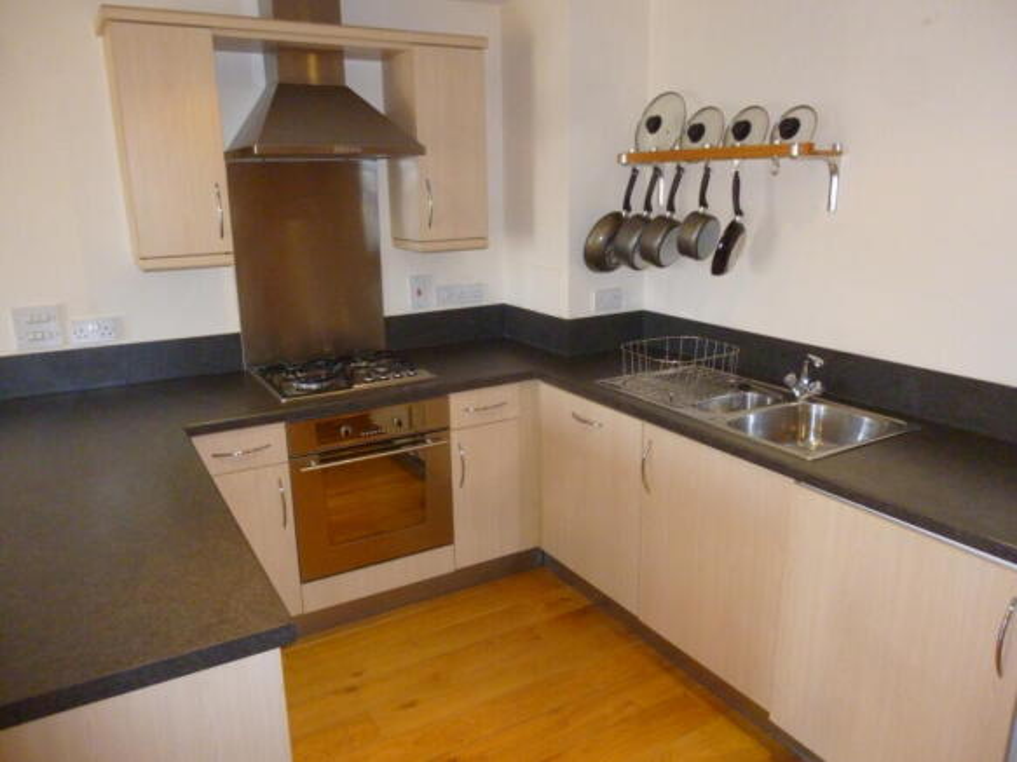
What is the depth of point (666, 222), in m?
2.647
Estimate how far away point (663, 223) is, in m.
2.647
